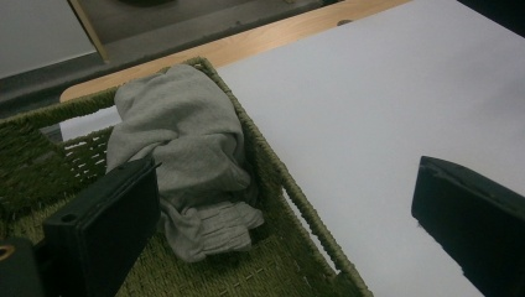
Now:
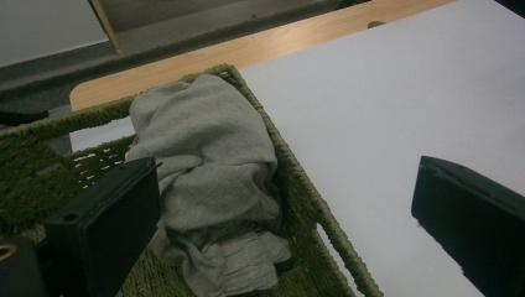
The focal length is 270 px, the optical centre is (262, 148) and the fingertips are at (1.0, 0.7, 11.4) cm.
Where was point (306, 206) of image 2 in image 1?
[270, 171]
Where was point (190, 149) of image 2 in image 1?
[166, 124]
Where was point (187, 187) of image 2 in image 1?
[164, 155]
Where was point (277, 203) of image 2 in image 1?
[249, 176]
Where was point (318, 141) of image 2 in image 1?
[291, 127]
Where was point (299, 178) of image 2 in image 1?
[261, 147]
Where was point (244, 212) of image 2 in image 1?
[216, 177]
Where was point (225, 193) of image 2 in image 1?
[197, 159]
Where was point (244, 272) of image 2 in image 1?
[220, 233]
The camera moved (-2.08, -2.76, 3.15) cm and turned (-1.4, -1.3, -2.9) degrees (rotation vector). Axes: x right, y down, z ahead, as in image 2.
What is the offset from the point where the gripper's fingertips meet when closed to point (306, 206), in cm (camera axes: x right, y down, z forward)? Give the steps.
Match in image 1: (270, 171)
Lens distortion: small
Without the rotation = (270, 171) rotated by (1.4, 1.3, 2.9) degrees = (275, 165)
Parallax in y = 165 − 206 = -41 px
Pixels from centre = 165 − 148 = 17 px
Depth = (focal length × move down − pixels from centre × move ahead) ÷ parallax = (270 × (-2.76) − 17 × 3.15) ÷ (-41) = (-745.2 − 53.55) ÷ (-41) = -798.75 ÷ (-41) = 19.5 cm
Right of the camera = (x − centre x) × depth ÷ focal length = (306 − 262) × 19.5 ÷ 270 = 3.2 cm
Down from the camera = (y − centre y) × depth ÷ focal length = (206 − 148) × 19.5 ÷ 270 = 4.2 cm
Offset = (right, down, depth) − fingertips = (3.2, 4.2, 19.5) − (1.0, 0.7, 11.4) = (2.2, 3.5, 8.1) cm
Would the fingertips close on that exact spot? no
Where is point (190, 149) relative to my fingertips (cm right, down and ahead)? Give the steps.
Match in image 1: (166, 124)
Lens distortion: small
Without the rotation = (166, 124) rotated by (1.4, 1.3, 2.9) degrees = (174, 113)
Parallax in y = 113 − 149 = -36 px
Pixels from centre = 113 − 148 = -35 px
Depth = (focal length × move down − pixels from centre × move ahead) ÷ parallax = (270 × (-2.76) − (-35) × 3.15) ÷ (-36) = (-745.2 − (-110.25)) ÷ (-36) = -634.95 ÷ (-36) = 17.6 cm
Right of the camera = (x − centre x) × depth ÷ focal length = (190 − 262) × 17.6 ÷ 270 = -4.7 cm
Down from the camera = (y − centre y) × depth ÷ focal length = (149 − 148) × 17.6 ÷ 270 = 0.1 cm
Offset = (right, down, depth) − fingertips = (-4.7, 0.1, 17.6) − (1.0, 0.7, 11.4) = (-5.7, -0.6, 6.2) cm
Would the fingertips close on that exact spot? no
